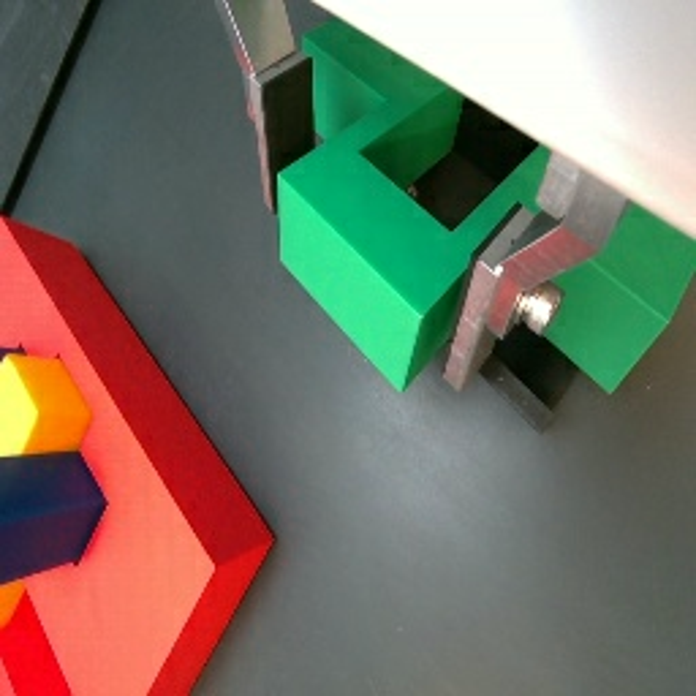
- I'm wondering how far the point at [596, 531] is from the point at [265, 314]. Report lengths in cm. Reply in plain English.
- The point at [596, 531] lies at a distance from the point at [265, 314] of about 18.4 centimeters.
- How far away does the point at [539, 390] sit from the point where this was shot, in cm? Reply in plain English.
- From where the picture was taken, the point at [539, 390] is about 18.4 centimeters away.
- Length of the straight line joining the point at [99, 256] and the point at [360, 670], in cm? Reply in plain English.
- Between the point at [99, 256] and the point at [360, 670], the distance is 27.3 centimeters.
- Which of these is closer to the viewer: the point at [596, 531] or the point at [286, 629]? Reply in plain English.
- Between the point at [596, 531] and the point at [286, 629], the one more in the foreground is the point at [596, 531].
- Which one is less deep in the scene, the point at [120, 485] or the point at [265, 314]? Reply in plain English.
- Of the two, the point at [120, 485] and the point at [265, 314], the one nearest the camera is the point at [120, 485].
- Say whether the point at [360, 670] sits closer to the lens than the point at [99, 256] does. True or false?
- true
